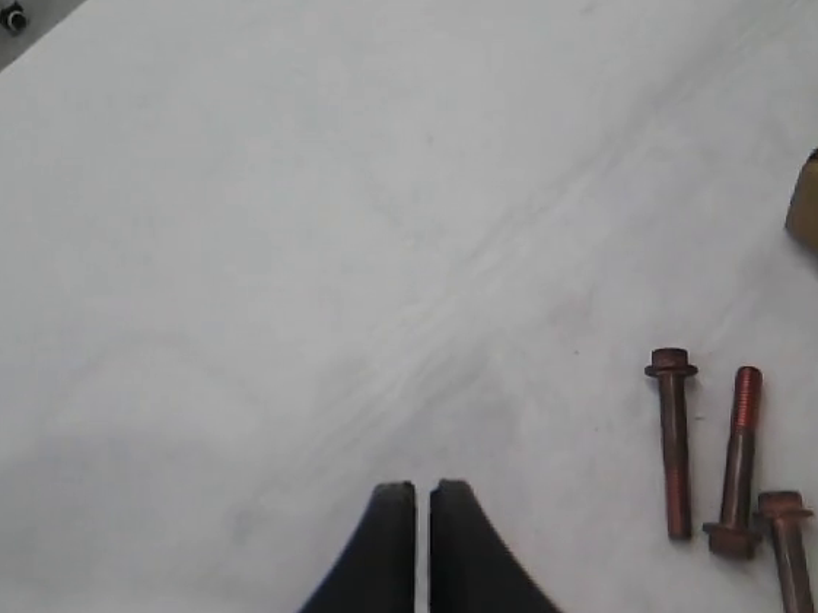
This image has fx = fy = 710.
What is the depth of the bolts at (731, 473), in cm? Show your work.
Physical span ≈ 6.4 cm
Edge pixels: (730, 558), (733, 390)
Apparent span = √((733 − 730)² + (558 − 390)²) = 168 px
Distance from the camera = focal length × physical span / apparent span = 710 × 6.4 / 168 = 27.0 cm
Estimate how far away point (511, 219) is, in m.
0.358
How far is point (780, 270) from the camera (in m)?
0.308
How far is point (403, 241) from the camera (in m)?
0.372
